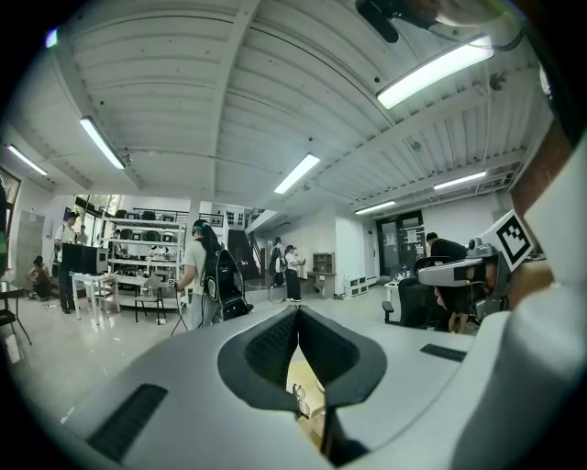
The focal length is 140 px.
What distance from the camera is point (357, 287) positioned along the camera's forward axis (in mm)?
3720

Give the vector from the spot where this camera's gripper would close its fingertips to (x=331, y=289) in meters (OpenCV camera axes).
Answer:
(1.037, 1.470, 3.655)

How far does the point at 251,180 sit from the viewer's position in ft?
9.64

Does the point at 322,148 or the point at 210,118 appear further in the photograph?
the point at 322,148

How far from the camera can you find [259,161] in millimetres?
2288

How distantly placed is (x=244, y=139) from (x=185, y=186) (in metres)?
2.32

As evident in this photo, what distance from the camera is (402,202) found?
142.70 inches

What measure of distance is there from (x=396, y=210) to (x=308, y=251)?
346.2 centimetres

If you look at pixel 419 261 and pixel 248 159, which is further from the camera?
pixel 248 159

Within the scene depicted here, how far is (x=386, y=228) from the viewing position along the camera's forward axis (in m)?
4.88

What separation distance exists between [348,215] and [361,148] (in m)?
2.71

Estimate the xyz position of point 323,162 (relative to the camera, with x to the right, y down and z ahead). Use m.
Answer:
(0.521, -1.361, 2.360)

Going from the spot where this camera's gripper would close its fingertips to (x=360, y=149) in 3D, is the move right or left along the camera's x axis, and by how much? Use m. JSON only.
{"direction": "right", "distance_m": 1.037}

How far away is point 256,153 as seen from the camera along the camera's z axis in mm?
2097

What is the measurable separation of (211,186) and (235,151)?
3.698ft

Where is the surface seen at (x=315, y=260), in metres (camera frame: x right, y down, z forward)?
(0.646, 0.769, 4.420)

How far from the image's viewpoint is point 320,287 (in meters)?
3.85

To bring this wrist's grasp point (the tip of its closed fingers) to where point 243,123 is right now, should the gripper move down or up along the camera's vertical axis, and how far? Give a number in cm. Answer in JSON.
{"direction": "up", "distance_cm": 154.8}

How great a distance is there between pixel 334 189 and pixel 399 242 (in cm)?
338.8

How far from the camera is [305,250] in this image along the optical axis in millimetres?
4874

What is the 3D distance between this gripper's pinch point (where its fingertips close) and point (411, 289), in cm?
104.9

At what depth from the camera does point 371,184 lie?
3070 mm

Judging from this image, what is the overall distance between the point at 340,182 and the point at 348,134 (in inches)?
55.59

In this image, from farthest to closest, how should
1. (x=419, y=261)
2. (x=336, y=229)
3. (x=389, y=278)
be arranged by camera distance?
1. (x=389, y=278)
2. (x=336, y=229)
3. (x=419, y=261)

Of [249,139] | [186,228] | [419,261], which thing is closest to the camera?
[419,261]

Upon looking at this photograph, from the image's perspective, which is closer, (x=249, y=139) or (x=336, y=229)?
(x=249, y=139)

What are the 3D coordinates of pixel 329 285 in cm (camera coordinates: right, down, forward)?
(98.3, 137.9, 375.8)
